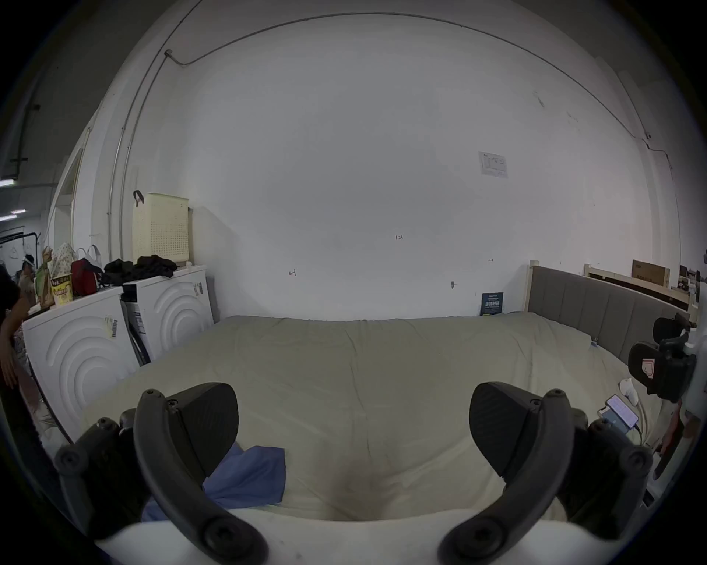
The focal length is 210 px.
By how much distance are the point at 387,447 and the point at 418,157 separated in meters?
1.35

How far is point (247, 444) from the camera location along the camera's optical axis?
0.35 metres

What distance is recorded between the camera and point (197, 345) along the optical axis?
30.29 inches

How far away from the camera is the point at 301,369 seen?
0.68 metres

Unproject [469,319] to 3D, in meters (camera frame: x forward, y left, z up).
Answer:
(1.077, -0.664, -0.210)

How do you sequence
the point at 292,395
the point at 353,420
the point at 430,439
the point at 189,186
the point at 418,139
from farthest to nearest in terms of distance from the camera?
the point at 189,186 → the point at 418,139 → the point at 292,395 → the point at 353,420 → the point at 430,439

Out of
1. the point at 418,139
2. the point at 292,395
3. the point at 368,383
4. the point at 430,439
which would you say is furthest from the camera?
the point at 418,139

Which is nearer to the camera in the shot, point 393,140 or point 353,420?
point 353,420

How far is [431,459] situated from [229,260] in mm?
1472

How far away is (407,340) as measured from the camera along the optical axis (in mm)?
892

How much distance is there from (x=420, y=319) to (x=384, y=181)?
81.5cm

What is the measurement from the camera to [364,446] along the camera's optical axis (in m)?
0.37

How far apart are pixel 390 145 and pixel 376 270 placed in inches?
30.11

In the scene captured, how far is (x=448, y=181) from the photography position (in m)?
1.08

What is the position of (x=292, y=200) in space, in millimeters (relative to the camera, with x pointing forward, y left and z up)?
(1159, 366, 496)

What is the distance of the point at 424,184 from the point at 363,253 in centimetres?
54.9

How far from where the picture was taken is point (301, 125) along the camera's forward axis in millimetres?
1056

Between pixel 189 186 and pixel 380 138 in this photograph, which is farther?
pixel 189 186

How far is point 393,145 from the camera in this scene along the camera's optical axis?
1059mm

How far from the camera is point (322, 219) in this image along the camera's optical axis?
117.0 cm

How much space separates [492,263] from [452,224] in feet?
1.23

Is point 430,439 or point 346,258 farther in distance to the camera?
point 346,258

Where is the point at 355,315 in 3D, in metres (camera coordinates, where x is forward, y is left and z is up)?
(1.257, -0.011, -0.196)
